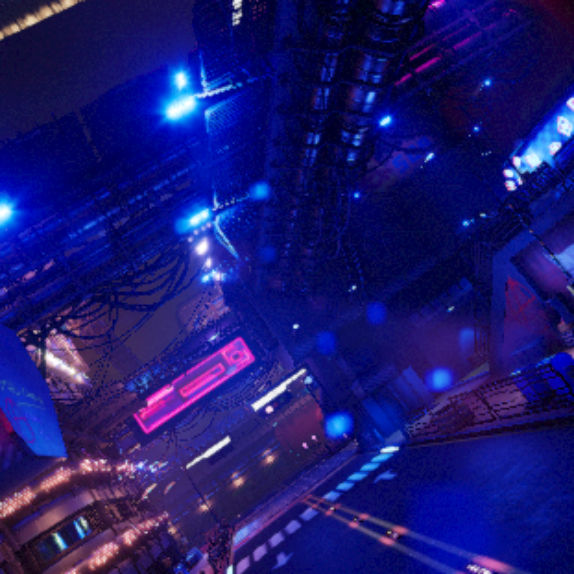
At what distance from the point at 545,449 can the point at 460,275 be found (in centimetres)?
2765

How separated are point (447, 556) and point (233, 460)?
6748 centimetres

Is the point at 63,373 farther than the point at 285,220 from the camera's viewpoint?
Yes

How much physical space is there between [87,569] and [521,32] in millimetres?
36856

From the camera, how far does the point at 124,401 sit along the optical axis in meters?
43.3

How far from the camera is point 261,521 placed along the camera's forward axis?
144 feet

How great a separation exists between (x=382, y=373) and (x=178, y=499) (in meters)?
46.3

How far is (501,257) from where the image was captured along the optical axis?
2466 cm

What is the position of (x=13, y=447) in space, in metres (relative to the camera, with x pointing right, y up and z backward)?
(-7.58, -4.47, -16.46)

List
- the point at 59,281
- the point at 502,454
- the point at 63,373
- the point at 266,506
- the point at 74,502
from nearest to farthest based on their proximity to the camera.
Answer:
the point at 502,454 < the point at 59,281 < the point at 74,502 < the point at 63,373 < the point at 266,506

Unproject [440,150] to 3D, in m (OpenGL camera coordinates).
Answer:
(11.90, 10.57, -45.77)

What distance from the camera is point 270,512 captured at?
4571 centimetres

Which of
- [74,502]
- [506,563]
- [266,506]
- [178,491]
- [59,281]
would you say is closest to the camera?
[506,563]

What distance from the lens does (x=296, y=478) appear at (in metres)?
59.4

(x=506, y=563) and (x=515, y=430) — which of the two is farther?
(x=515, y=430)

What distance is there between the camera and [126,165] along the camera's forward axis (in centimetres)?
2839

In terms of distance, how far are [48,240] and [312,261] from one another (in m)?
13.4

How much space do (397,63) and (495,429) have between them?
11.7 meters

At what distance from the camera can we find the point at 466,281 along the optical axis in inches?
1594

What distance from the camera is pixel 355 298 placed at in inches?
1541

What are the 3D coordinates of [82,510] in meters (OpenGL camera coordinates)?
(-11.14, -12.18, -32.18)

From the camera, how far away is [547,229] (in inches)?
850
